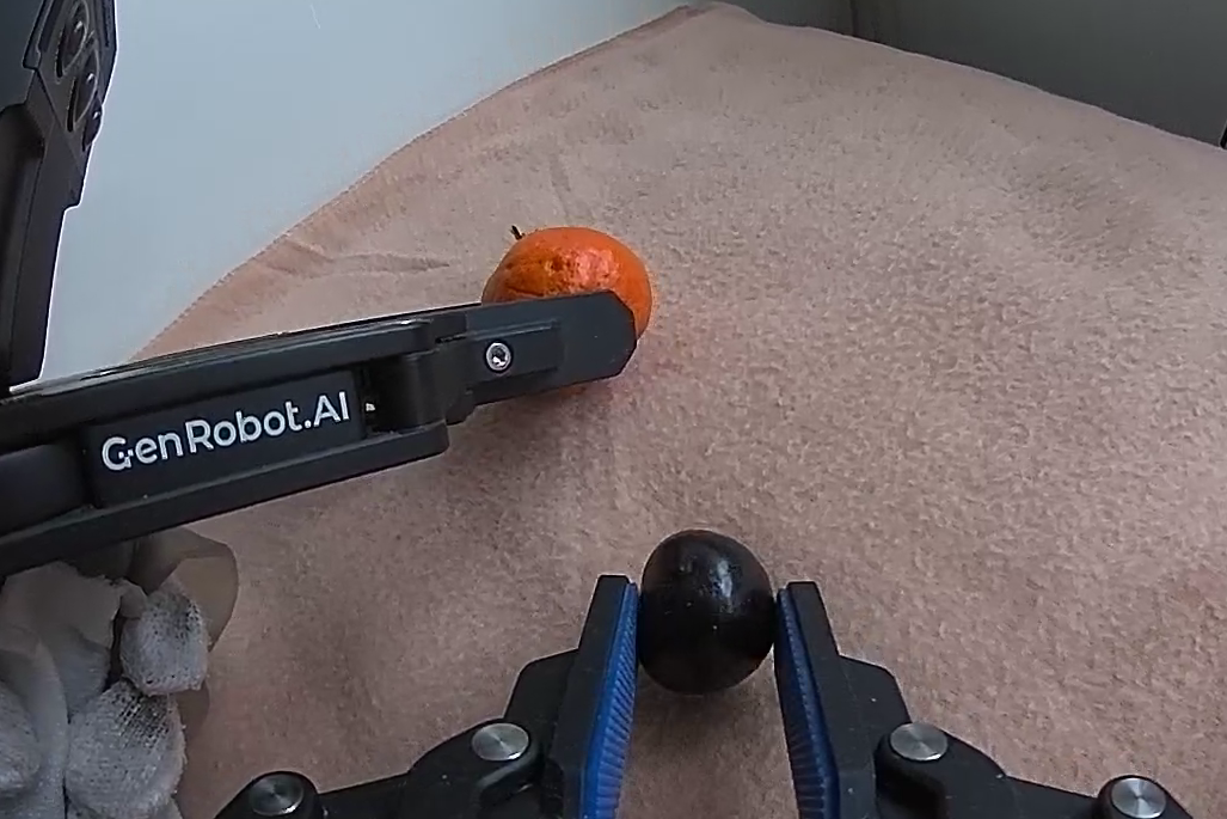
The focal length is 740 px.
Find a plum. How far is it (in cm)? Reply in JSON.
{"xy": [706, 627], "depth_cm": 11.7}
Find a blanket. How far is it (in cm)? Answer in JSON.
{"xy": [1053, 331], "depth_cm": 16.6}
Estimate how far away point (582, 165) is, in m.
0.263
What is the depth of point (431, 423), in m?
0.099
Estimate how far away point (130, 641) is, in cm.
10.0
